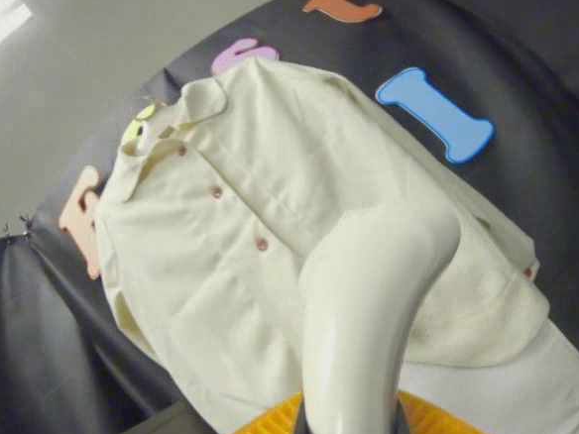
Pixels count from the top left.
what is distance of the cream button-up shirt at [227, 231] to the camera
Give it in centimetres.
The cream button-up shirt at [227, 231] sits about 36.0 cm away.
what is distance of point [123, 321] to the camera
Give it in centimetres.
Point [123, 321] sits about 39.1 cm away.
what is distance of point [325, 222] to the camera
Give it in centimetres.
Point [325, 222] sits about 32.7 cm away.
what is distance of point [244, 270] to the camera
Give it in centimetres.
Point [244, 270] sits about 33.9 cm away.
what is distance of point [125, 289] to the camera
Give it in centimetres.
Point [125, 289] sits about 40.1 cm away.
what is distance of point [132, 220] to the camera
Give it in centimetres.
Point [132, 220] sits about 42.3 cm away.
